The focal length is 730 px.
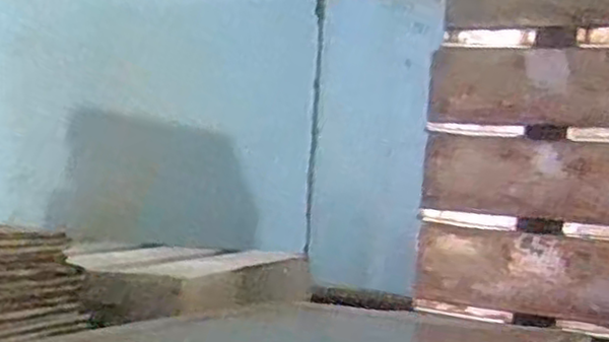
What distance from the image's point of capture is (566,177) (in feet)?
2.19

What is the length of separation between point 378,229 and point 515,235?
42.13 inches

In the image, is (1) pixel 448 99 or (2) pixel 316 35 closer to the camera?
(1) pixel 448 99

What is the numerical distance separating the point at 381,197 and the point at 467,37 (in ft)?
3.31

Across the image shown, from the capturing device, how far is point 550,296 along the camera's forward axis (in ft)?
2.15

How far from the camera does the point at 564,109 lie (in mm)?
674

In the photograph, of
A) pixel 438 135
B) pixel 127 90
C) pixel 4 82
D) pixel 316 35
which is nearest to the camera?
pixel 438 135

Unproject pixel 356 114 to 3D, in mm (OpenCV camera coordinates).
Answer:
(132, -138, 1807)

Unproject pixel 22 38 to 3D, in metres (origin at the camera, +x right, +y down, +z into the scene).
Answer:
(-0.362, -0.172, 1.079)

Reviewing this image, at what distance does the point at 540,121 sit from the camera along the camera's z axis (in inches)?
27.02

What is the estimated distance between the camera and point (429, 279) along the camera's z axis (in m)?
0.71

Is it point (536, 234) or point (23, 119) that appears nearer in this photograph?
point (536, 234)

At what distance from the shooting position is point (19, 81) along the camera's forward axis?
3.536ft

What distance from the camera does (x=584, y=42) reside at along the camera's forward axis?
2.252 feet

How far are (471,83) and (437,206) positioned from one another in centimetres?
12.8

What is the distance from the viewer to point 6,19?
3.471ft

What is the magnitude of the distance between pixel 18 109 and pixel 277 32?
2.785 feet

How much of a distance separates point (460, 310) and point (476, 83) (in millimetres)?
227

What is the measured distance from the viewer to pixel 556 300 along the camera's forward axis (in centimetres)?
65.1

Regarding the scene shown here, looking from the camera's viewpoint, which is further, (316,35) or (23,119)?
(316,35)

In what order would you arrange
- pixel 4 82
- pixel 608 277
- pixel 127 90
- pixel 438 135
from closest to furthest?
1. pixel 608 277
2. pixel 438 135
3. pixel 4 82
4. pixel 127 90

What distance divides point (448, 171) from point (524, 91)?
4.27 inches

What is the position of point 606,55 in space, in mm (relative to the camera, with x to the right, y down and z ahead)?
(286, -112, 666)
